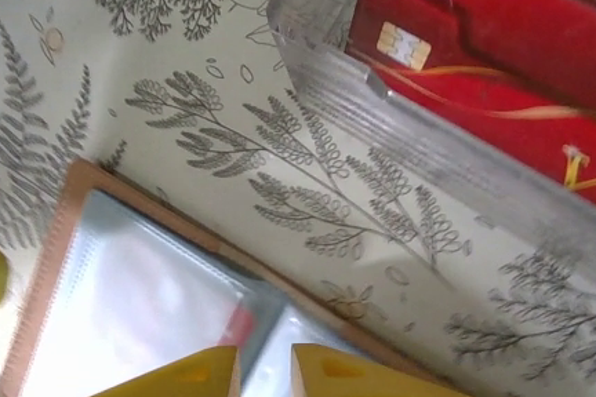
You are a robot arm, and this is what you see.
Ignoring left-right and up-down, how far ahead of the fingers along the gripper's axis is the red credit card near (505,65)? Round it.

1in

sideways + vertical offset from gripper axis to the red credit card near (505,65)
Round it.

2in right and 2in up

